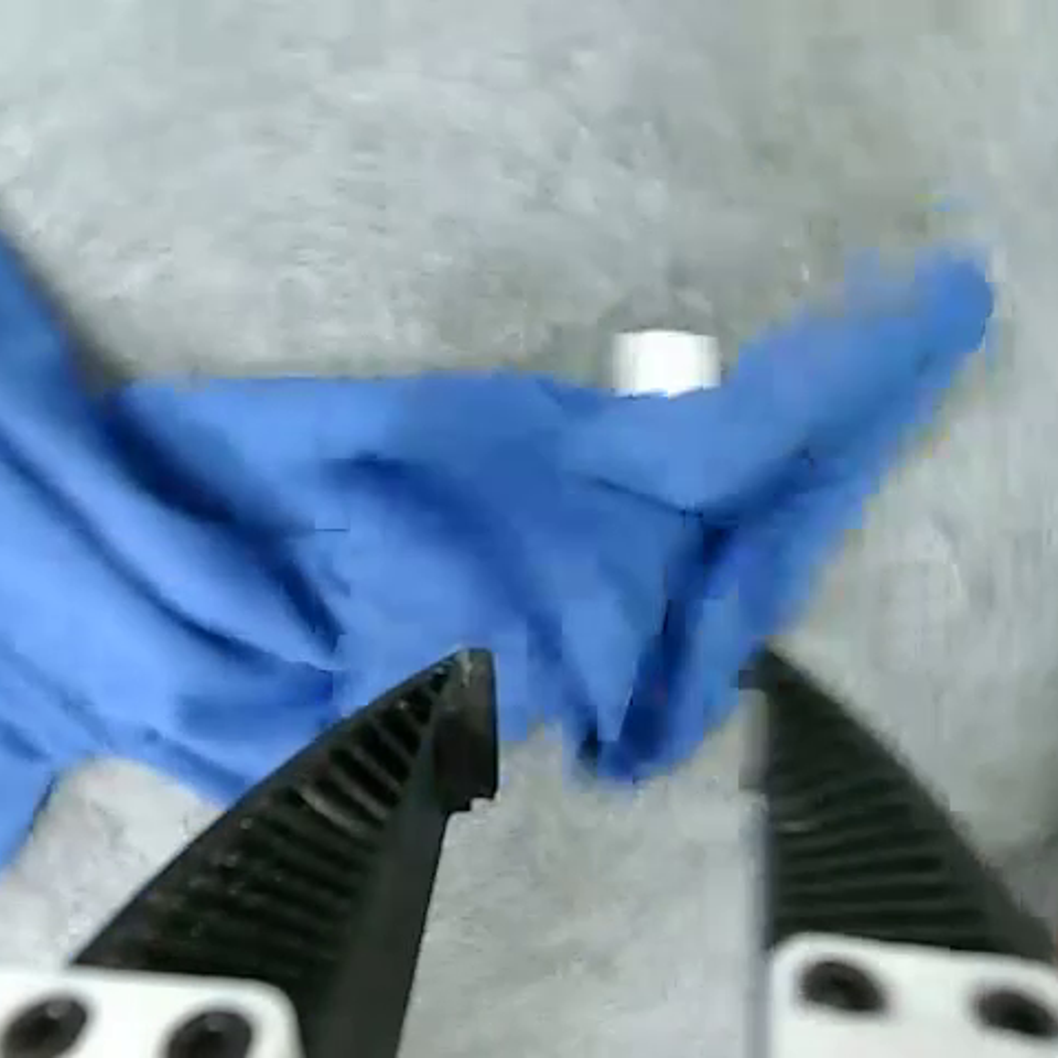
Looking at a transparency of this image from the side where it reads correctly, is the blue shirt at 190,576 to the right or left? Left
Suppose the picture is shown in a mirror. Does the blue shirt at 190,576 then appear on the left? No
